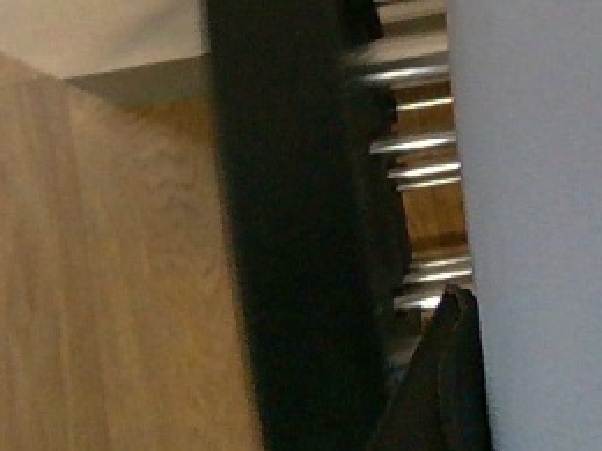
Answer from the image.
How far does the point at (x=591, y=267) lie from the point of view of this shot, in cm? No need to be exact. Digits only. 7
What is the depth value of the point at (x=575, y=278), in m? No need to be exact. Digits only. 0.07
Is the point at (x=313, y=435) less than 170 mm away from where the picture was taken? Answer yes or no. yes
